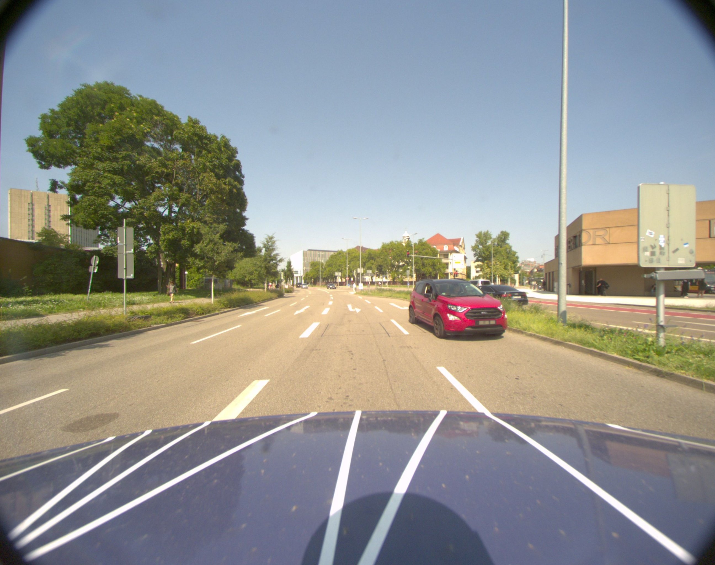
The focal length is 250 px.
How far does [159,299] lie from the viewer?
20518mm

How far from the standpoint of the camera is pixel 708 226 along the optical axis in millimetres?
19135

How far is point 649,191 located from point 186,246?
2535 centimetres

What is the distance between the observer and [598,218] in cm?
2219

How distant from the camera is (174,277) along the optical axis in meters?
29.8

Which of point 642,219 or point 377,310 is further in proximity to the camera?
point 377,310

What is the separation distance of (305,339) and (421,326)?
168 inches

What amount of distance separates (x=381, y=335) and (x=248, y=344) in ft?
13.0

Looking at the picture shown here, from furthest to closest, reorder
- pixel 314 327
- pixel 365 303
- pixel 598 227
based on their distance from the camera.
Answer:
pixel 598 227 → pixel 365 303 → pixel 314 327

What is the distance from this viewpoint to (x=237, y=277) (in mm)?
59934

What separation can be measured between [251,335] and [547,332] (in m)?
8.77

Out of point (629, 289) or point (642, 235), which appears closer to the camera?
point (642, 235)

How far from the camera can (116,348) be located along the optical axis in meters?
7.19

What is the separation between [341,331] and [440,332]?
348 cm

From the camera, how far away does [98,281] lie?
27136 mm

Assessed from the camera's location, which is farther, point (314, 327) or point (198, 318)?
point (198, 318)

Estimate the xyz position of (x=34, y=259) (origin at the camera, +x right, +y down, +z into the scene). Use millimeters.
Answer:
(-28541, -2290, 22068)

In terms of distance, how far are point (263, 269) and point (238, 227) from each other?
4.78m

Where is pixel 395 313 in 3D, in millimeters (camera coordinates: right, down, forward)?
(1933, 1481, 13179)

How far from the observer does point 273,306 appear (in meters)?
19.2

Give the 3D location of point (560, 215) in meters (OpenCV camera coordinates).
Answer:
(5.65, -1.96, 7.03)

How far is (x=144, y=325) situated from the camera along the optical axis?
9492 millimetres

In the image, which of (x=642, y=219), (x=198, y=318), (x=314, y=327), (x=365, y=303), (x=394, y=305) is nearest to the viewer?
(x=642, y=219)
